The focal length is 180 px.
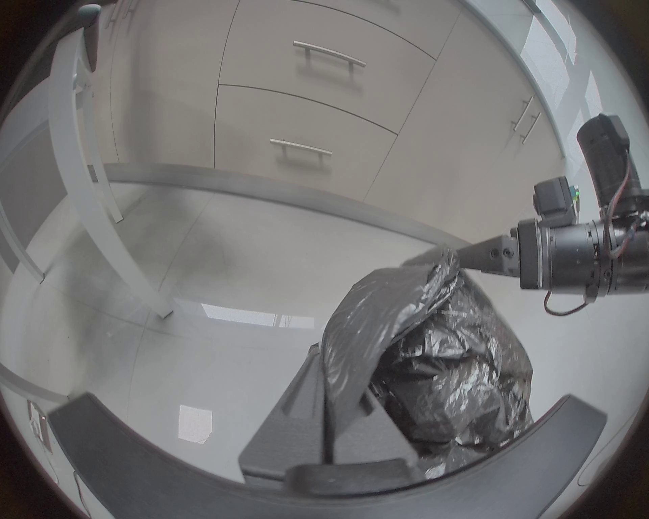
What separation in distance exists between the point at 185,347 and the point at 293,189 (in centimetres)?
50.3

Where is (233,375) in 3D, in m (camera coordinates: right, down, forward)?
(-0.152, 0.193, 0.240)

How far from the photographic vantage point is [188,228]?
1.292 feet

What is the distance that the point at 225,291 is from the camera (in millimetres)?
334

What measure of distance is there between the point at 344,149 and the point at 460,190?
0.430 m

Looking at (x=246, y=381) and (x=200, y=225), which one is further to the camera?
(x=200, y=225)

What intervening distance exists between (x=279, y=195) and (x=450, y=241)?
82.8cm

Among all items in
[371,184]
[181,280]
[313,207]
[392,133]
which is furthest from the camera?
[313,207]

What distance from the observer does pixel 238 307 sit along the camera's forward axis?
1.058 ft

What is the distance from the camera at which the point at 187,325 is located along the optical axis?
263mm

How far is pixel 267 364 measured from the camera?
274 mm

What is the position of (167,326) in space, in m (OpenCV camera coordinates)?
(-0.293, 0.123, 0.246)

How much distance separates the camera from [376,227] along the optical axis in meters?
0.681

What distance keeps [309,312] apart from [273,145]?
1.357 feet

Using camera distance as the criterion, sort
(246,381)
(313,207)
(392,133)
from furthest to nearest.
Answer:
(313,207) > (392,133) > (246,381)

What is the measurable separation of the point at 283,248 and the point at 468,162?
62.8 centimetres

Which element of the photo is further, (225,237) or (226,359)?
(225,237)

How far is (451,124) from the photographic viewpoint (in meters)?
0.329

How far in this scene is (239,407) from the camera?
210 millimetres

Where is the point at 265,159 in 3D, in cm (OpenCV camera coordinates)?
(-15.5, -26.5, 41.1)

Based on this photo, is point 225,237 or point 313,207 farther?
point 313,207

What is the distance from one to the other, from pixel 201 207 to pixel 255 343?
428mm

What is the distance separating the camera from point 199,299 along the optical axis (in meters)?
0.302
